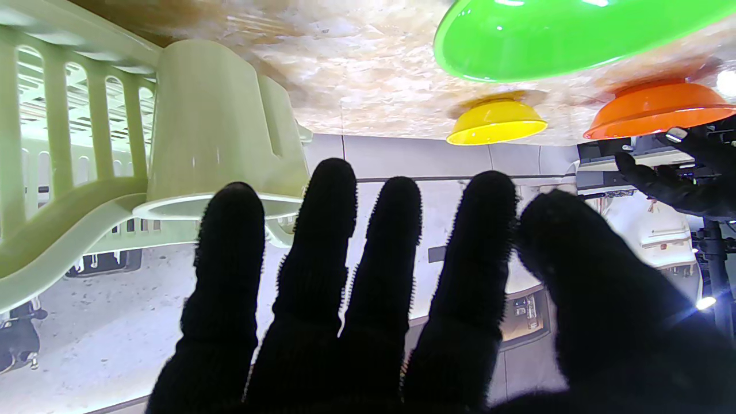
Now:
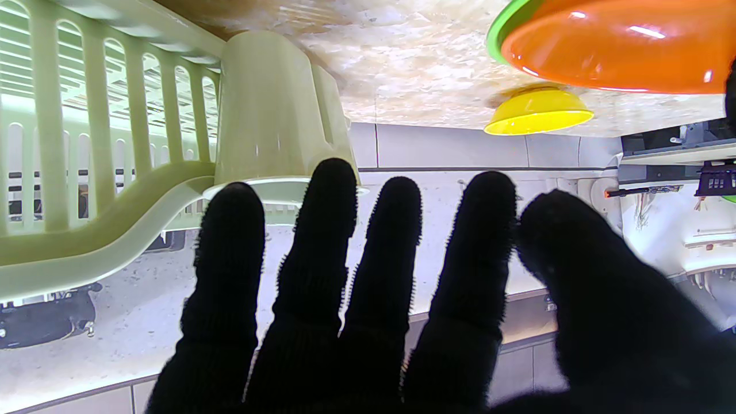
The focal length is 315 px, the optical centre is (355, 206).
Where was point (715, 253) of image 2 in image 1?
[668, 252]
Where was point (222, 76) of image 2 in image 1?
[157, 85]
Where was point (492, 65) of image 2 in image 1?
[448, 77]
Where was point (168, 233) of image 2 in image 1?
[121, 253]
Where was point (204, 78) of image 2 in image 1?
[142, 89]
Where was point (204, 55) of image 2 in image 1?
[139, 64]
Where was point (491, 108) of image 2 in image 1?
[453, 119]
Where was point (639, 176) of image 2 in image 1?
[597, 182]
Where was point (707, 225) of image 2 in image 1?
[660, 226]
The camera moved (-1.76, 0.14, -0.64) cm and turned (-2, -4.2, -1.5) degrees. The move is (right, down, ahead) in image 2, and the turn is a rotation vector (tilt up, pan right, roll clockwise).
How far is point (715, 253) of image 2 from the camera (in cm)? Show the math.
Match in image 1: (668, 252)
Lens distortion: too large to triangulate
Depth by eye: about 235.4 cm
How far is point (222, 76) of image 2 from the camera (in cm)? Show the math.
Match in image 1: (157, 85)
Lens distortion: small
Without the rotation = (157, 85) rotated by (2, 4.2, 1.5) degrees = (189, 73)
Parallax in x = 189 - 222 = -33 px
Pixels from centre = 189 - 355 = -166 px
Depth = (focal length * move right - pixels from centre * move ahead) / parallax = (315 * (-1.76) - (-166) * (-0.64)) / (-33) = (-554.4 - 106.24) / (-33) = -660.64 / (-33) = 20.0 cm
